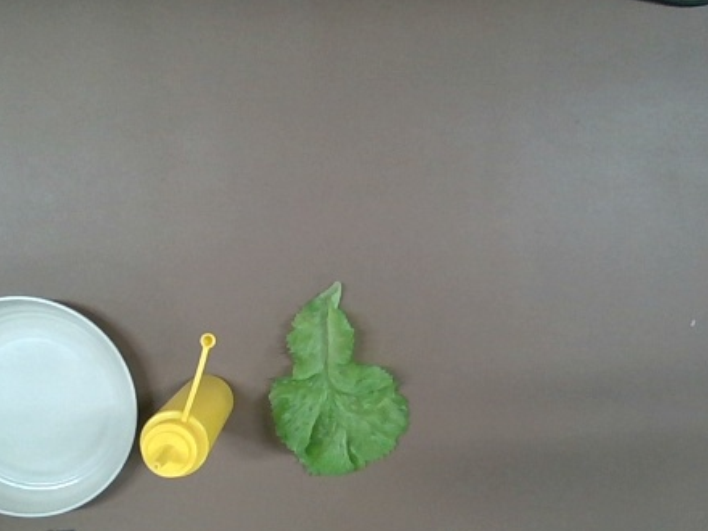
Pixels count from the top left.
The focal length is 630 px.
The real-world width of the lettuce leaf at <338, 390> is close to four inches.
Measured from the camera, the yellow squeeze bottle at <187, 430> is sixteen inches away.
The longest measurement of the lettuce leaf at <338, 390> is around six inches.
